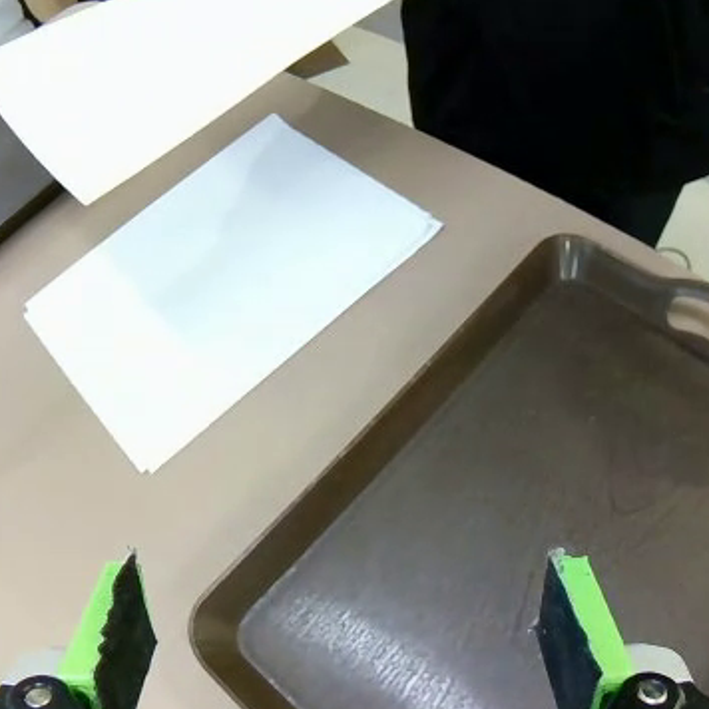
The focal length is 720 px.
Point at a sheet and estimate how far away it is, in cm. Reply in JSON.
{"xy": [228, 275], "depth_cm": 57.6}
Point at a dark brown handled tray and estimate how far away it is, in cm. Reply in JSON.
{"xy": [582, 425], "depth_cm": 45.3}
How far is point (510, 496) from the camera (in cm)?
43.6
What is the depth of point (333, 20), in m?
0.445
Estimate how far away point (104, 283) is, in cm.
59.6
